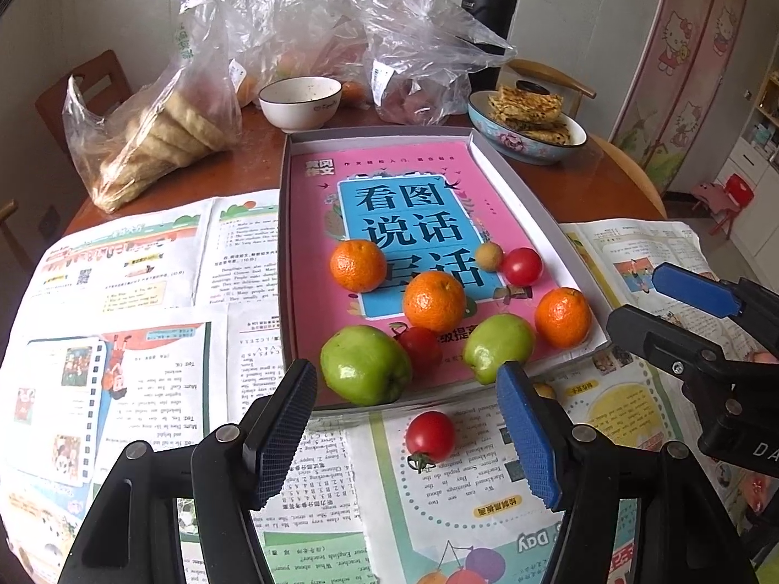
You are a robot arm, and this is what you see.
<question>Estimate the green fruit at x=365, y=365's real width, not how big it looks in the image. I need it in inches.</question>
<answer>1.9 in</answer>
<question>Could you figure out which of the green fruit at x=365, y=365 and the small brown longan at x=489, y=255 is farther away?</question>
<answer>the small brown longan</answer>
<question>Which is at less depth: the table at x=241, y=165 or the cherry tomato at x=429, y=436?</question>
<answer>the cherry tomato</answer>
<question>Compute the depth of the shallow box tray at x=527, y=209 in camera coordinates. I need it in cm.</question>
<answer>31.4 cm</answer>
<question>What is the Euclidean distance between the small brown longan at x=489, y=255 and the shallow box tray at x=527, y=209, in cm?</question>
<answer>9.1 cm</answer>
